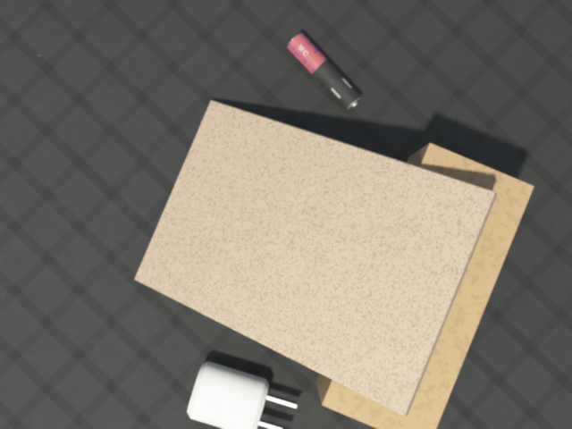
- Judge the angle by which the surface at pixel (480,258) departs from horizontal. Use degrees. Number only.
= 0
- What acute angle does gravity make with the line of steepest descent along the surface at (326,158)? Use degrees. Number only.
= 64
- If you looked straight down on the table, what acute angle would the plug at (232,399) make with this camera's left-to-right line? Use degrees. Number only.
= 17
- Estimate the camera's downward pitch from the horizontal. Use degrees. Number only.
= 87
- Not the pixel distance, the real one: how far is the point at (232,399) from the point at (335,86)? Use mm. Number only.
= 159
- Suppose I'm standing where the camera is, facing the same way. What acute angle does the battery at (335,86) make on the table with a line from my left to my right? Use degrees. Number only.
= 47
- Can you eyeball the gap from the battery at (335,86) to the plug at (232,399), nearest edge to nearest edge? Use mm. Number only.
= 138
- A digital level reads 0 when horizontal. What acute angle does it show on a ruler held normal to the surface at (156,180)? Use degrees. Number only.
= 90
